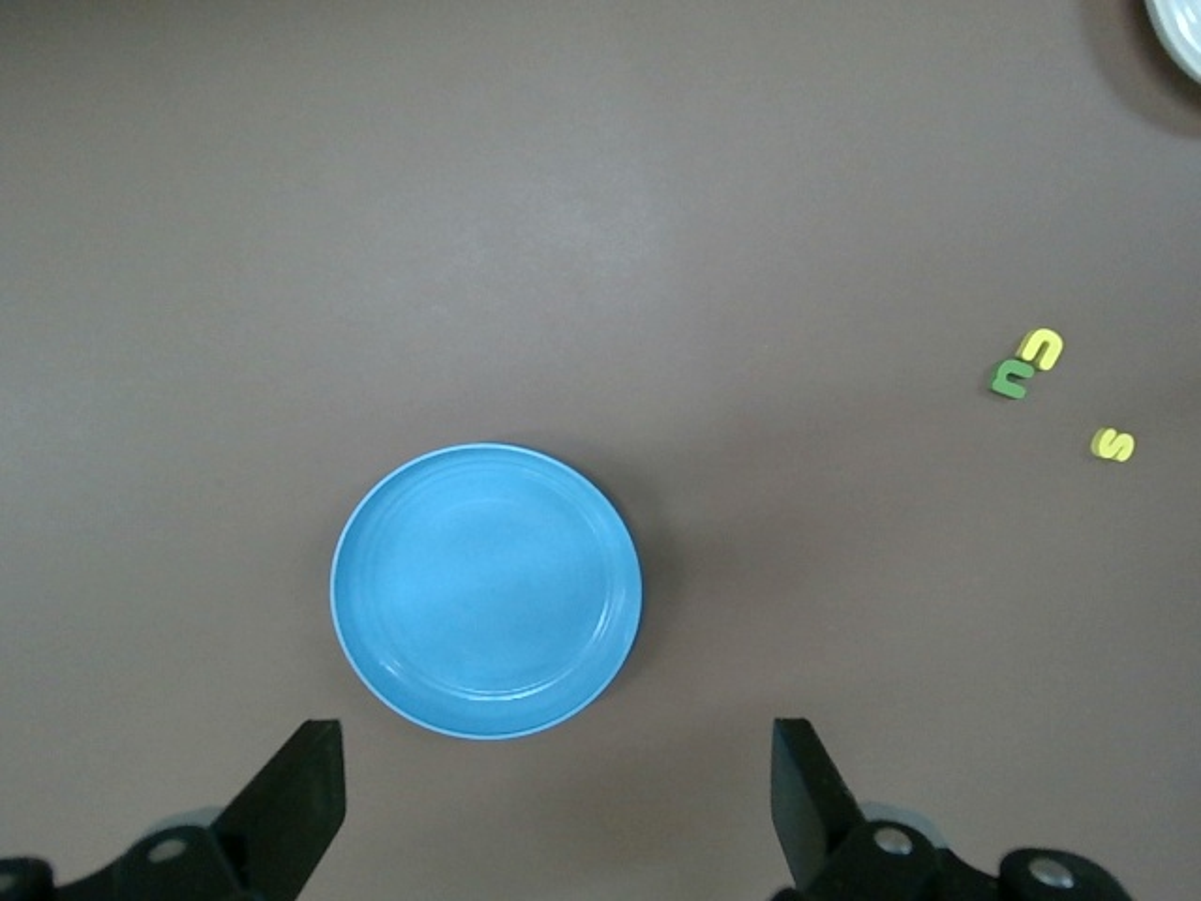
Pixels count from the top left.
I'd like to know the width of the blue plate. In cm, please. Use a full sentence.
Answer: The span of the blue plate from edge to edge is 19.8 cm.
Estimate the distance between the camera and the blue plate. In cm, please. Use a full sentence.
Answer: The camera sees the blue plate at a depth of 48.1 cm.
